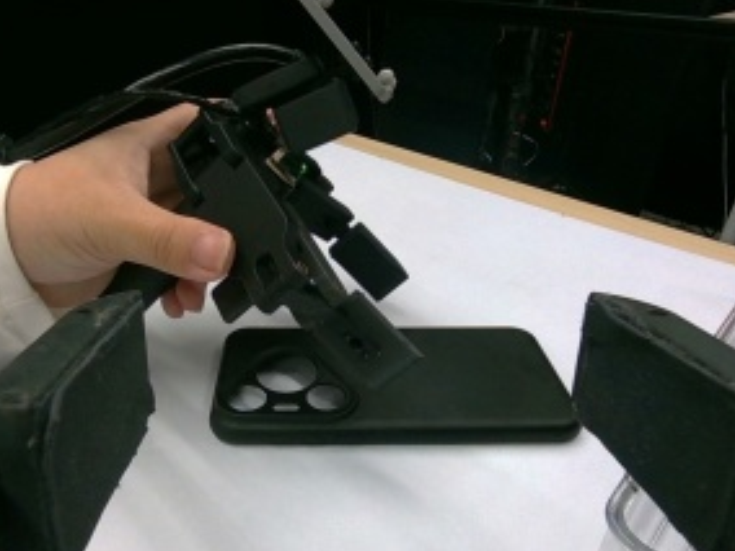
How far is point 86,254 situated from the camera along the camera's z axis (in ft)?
0.699

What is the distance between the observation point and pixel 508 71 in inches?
77.33

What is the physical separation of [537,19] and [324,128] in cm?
108.3

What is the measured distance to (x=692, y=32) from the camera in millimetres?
1005

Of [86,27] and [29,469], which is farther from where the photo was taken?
[86,27]

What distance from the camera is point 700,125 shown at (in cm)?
174.4

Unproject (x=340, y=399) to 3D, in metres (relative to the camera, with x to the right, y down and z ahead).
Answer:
(-0.013, 0.056, 0.254)

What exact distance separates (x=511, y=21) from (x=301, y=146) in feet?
3.618

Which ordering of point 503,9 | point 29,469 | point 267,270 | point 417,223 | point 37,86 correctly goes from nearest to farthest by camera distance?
point 29,469 < point 267,270 < point 417,223 < point 37,86 < point 503,9

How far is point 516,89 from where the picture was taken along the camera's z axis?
6.560 feet

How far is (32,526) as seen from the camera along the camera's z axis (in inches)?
2.45

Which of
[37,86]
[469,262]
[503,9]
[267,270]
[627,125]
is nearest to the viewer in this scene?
[267,270]

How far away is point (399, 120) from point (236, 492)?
1628mm

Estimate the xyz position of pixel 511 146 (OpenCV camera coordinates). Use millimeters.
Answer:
(502, -458, 2058)

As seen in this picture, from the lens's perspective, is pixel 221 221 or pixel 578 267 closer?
pixel 221 221

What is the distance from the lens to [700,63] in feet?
5.486

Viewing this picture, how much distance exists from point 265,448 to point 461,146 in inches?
64.03

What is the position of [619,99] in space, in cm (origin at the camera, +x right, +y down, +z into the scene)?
(73.5, -51.6, 173.4)

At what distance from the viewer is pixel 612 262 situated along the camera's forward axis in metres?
0.410

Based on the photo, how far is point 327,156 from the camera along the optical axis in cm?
58.9

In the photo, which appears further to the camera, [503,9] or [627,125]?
[627,125]

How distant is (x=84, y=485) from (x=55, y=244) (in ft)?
0.559

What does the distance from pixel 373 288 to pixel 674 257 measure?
0.244 meters
